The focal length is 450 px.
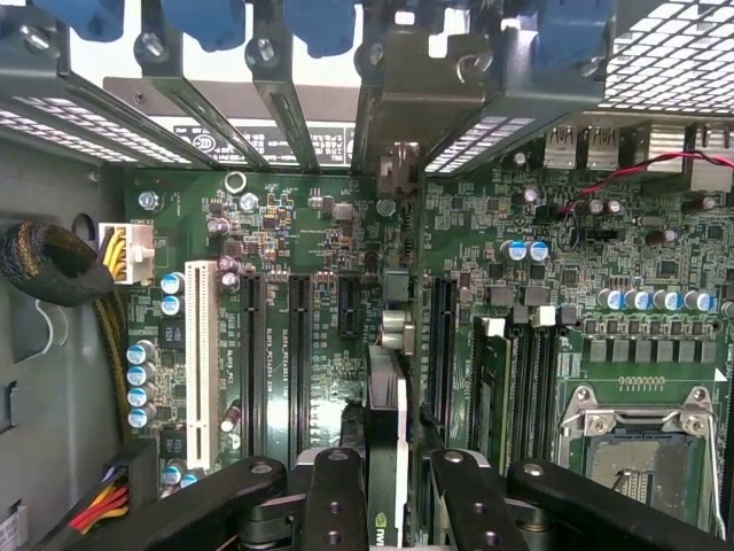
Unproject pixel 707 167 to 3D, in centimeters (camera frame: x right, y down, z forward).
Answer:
(13.0, -4.3, 17.0)

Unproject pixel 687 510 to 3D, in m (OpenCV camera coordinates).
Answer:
(0.152, 0.109, 0.211)

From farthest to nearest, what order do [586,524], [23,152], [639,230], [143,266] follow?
1. [639,230]
2. [143,266]
3. [23,152]
4. [586,524]

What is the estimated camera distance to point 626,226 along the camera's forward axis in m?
0.200

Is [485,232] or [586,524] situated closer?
[586,524]

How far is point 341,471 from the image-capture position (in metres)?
0.100

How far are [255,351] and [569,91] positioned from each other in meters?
0.155

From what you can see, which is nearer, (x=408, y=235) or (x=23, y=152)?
(x=23, y=152)

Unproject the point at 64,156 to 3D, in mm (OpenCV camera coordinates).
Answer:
(-106, -44, 157)

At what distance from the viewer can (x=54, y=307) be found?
14.8 cm

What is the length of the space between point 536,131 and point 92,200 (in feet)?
0.537

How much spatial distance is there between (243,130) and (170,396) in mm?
126

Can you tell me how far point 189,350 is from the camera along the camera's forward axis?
0.603ft

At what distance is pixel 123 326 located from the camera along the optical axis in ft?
0.620

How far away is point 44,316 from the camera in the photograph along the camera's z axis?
0.485 ft

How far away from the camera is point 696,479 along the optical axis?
21.1cm

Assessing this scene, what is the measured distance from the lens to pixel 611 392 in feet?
0.675

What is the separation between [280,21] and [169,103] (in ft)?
0.125

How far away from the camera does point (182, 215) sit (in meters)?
0.190

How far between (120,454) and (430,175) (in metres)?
0.173

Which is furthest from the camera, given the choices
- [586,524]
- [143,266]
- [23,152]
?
[143,266]

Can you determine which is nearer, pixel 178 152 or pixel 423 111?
pixel 423 111

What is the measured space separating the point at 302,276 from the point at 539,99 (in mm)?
127
